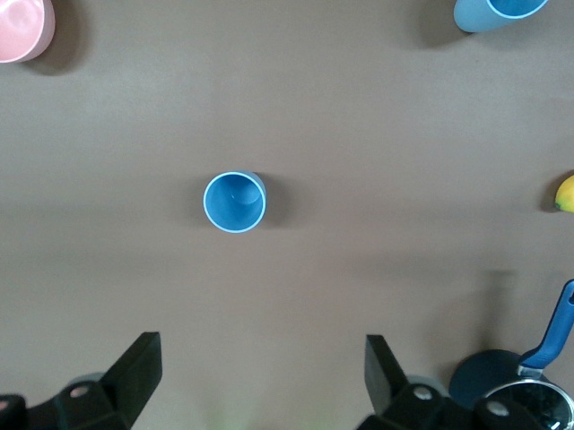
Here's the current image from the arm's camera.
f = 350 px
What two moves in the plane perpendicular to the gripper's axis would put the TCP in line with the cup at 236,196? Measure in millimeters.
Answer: Left by 68 mm, up by 46 mm.
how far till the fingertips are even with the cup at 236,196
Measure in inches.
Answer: 15.1 in.
